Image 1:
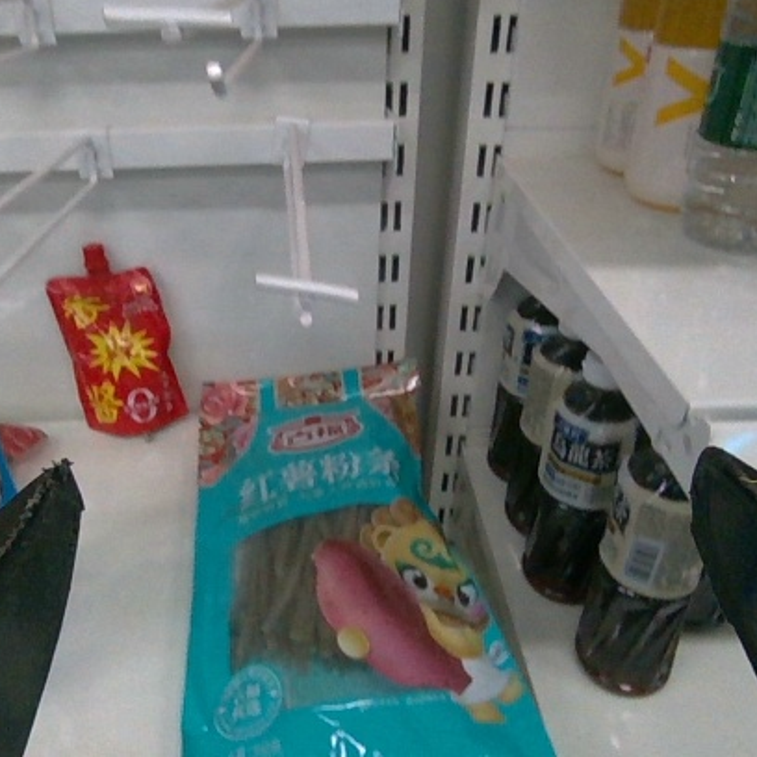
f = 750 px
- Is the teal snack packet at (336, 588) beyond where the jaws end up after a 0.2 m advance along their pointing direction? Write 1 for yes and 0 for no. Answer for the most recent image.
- 1
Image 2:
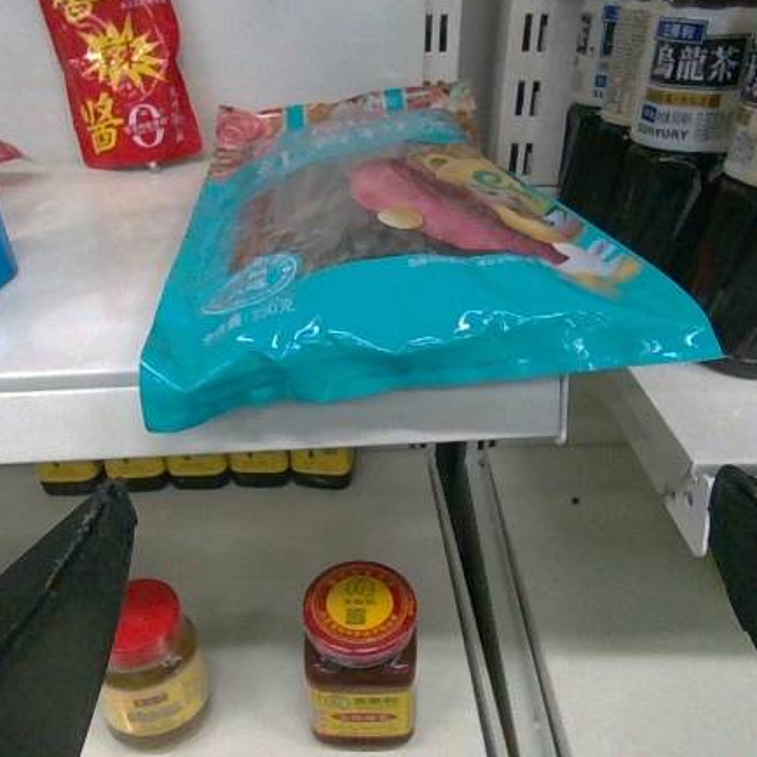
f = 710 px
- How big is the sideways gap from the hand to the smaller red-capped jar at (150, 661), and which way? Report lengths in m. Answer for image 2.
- 0.130 m left
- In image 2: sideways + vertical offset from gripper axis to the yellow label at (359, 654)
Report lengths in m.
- 0.004 m left and 0.289 m down
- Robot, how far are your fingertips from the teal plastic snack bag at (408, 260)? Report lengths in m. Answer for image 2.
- approximately 0.184 m
